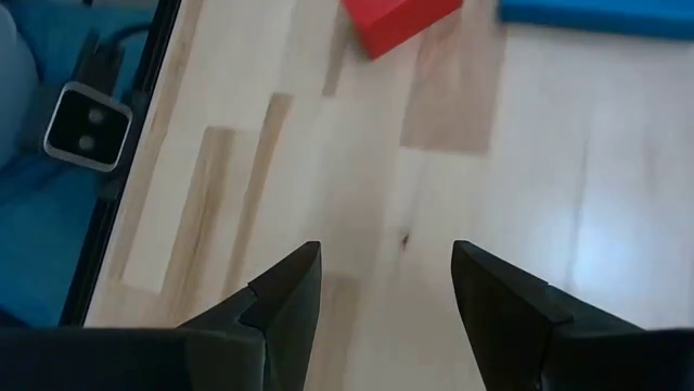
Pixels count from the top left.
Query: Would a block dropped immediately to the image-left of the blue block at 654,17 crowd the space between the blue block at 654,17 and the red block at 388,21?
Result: yes
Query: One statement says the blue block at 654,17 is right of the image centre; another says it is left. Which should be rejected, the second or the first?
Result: the second
